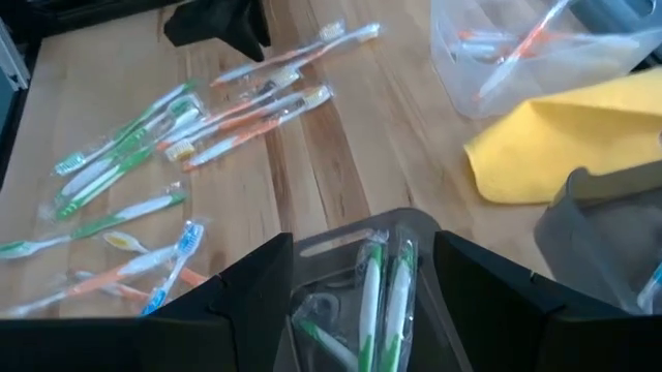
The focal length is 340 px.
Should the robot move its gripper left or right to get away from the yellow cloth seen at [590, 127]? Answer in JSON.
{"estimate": "left"}
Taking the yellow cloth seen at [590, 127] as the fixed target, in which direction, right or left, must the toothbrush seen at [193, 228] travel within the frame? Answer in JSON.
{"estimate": "right"}
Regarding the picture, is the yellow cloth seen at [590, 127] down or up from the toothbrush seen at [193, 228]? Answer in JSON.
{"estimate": "up"}
